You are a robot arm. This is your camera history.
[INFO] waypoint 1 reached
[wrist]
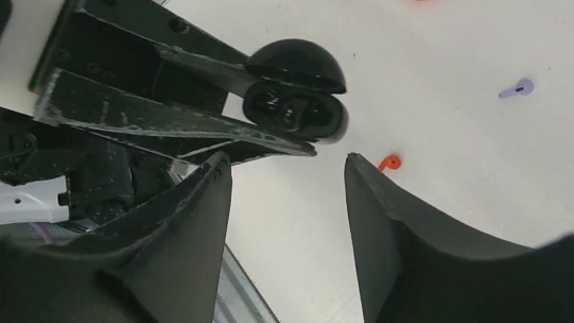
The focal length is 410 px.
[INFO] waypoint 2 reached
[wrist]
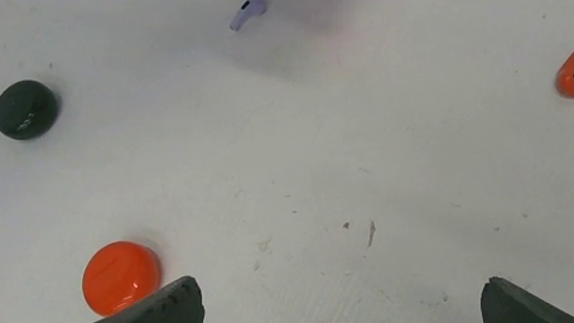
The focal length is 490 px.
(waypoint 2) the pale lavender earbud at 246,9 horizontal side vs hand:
left
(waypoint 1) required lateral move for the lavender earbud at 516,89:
right
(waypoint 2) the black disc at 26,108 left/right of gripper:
left
